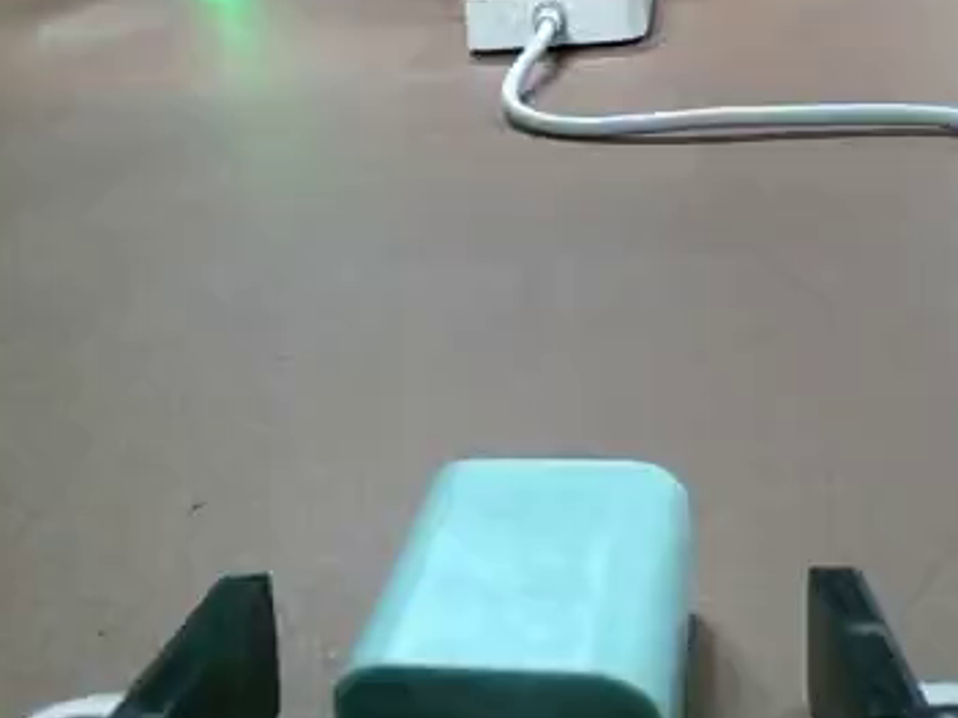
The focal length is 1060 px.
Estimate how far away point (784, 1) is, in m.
0.557
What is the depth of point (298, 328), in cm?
26.8
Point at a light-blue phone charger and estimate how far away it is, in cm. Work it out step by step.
Location: (511, 678)
Endpoints: (350, 666), (683, 666)
Apparent size = 683 - 350 = 333 px
Actual size ~ 4.1 cm
Distance = focal length * actual size / apparent size = 1060 * 4.1 / 333 = 13.1 cm
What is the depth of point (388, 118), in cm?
42.6
